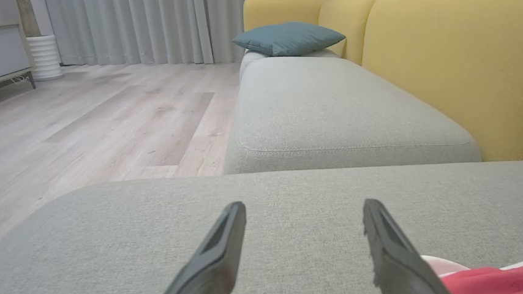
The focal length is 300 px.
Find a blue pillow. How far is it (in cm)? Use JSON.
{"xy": [293, 38], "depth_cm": 157.5}
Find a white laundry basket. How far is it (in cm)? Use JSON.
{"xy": [48, 71], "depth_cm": 257.1}
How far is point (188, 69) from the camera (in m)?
3.09
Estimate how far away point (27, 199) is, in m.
1.00
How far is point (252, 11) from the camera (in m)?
2.54
